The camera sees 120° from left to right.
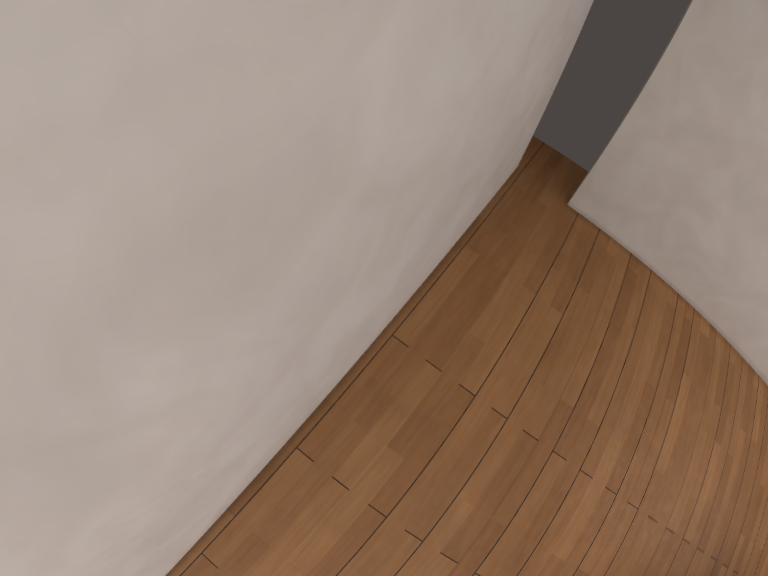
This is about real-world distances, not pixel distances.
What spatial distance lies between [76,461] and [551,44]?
179.9 centimetres

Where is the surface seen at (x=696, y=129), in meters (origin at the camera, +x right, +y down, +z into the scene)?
(1.688, -0.856, 1.338)

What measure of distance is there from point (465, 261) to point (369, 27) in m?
1.721

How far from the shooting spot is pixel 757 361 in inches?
70.58

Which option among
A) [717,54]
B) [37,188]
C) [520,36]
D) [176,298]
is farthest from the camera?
[717,54]

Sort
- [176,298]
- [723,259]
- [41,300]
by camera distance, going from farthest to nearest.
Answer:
[723,259] → [176,298] → [41,300]

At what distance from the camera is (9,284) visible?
18.0 cm

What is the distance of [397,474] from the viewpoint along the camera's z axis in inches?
57.62

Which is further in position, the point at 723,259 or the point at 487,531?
the point at 723,259

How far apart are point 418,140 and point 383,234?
0.870 ft

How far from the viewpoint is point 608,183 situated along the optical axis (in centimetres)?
198.8

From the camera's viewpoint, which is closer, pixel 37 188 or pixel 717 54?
pixel 37 188

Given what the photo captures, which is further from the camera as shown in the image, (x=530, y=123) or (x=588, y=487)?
(x=530, y=123)

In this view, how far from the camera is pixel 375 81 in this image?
0.455 m

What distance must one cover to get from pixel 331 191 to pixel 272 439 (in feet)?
3.393

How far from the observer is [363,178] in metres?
0.620

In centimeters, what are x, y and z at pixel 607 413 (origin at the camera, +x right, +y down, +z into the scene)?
(121.3, 68.1, 165.6)

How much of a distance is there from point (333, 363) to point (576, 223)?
1920mm

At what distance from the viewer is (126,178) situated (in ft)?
0.794

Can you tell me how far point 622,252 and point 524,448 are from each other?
5.134 ft

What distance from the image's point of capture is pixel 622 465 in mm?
1520

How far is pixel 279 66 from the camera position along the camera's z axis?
306 mm

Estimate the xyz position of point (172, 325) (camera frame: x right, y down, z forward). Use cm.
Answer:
(-26.7, 4.7, 40.9)
